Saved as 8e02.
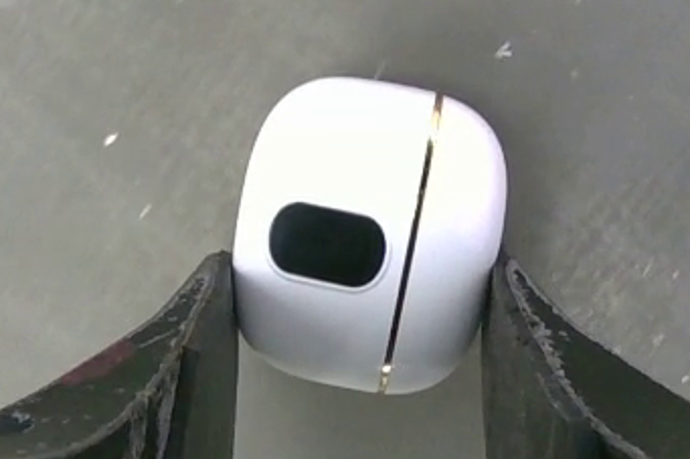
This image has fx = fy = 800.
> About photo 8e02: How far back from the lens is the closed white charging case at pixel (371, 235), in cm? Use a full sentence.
Seen from the camera, the closed white charging case at pixel (371, 235) lies at a depth of 12.6 centimeters.
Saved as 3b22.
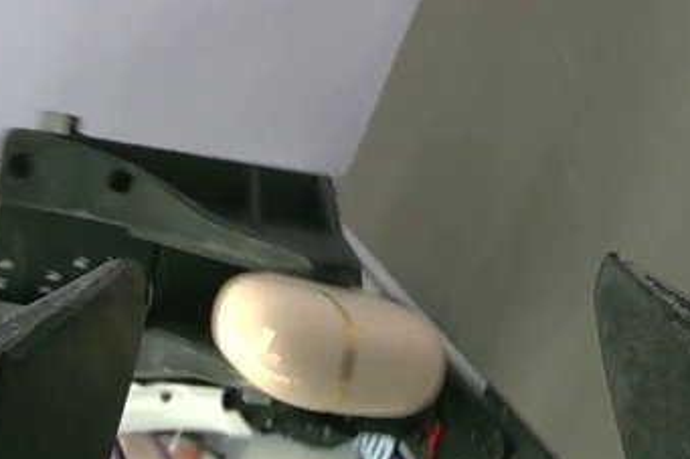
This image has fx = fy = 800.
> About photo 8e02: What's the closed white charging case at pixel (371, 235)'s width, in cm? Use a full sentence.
The closed white charging case at pixel (371, 235) is approximately 4.3 centimeters in width.
